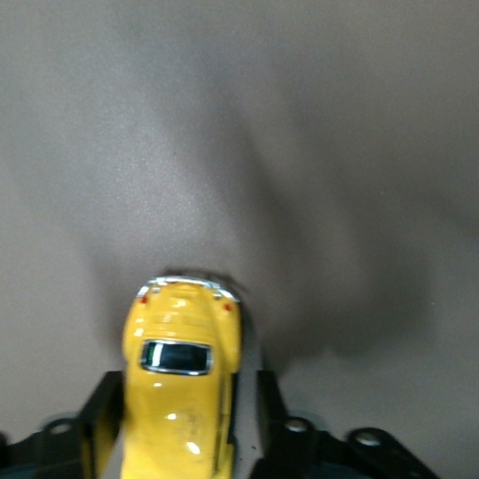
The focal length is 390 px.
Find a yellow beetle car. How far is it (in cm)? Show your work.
Position in the image: (182, 336)
Opposite edges: (126, 376), (233, 378)
Size in the image = √((233 − 126)² + (378 − 376)²) = 107 px
Actual size ≈ 3.8 cm
Distance from the camera = focal length × actual size / size in the image = 390 × 3.8 / 107 = 13.9 cm
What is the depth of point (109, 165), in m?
0.154
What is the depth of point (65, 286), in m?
0.167
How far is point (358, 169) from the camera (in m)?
0.145
